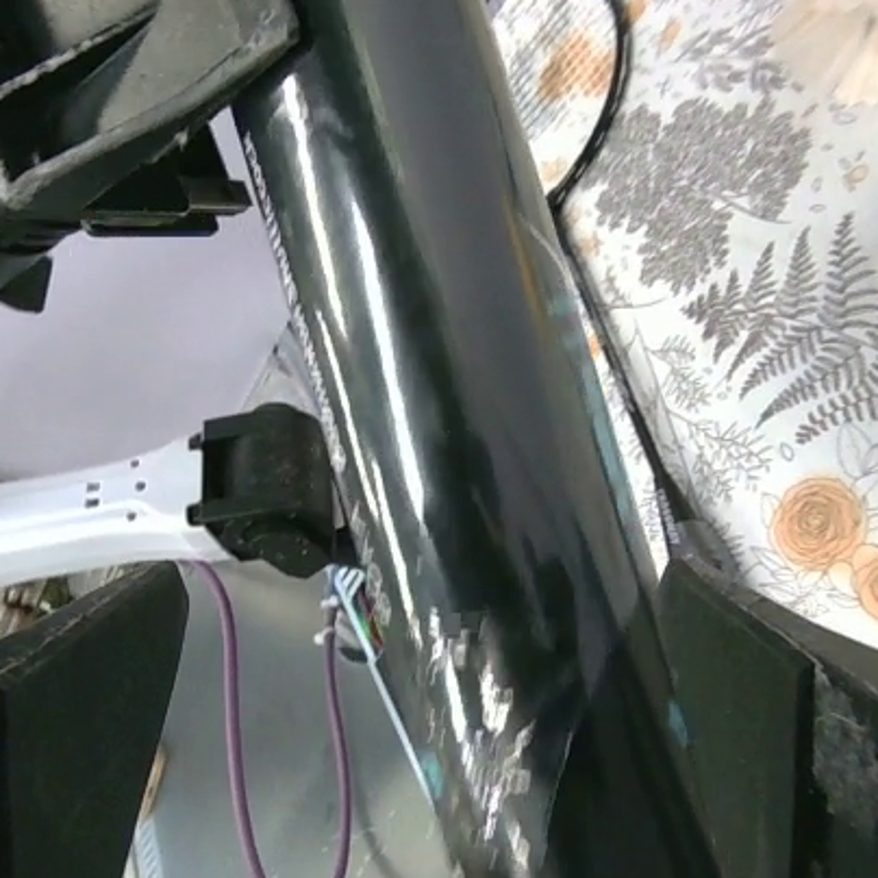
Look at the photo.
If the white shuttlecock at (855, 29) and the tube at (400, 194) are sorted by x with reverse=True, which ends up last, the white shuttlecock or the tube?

The tube

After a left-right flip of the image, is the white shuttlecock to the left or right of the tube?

Left

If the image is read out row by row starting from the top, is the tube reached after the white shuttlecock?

Yes

